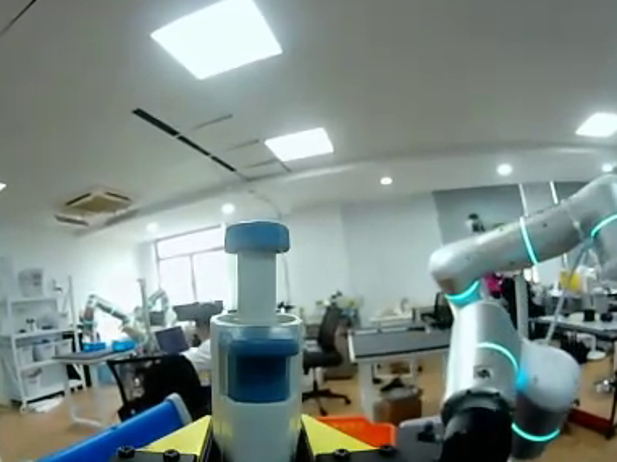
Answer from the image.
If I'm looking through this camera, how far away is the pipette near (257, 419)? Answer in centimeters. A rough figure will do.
I'd estimate 7 centimeters.

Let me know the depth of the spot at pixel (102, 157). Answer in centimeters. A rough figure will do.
Around 280 centimeters.

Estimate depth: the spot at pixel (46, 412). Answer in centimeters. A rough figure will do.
Estimated at 270 centimeters.

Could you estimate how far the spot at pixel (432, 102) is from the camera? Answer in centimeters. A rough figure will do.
The camera is 287 centimeters from the spot at pixel (432, 102).

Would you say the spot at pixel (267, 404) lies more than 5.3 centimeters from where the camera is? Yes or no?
Yes

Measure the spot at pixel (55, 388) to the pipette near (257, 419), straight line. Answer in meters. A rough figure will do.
Approximately 5.09 meters.

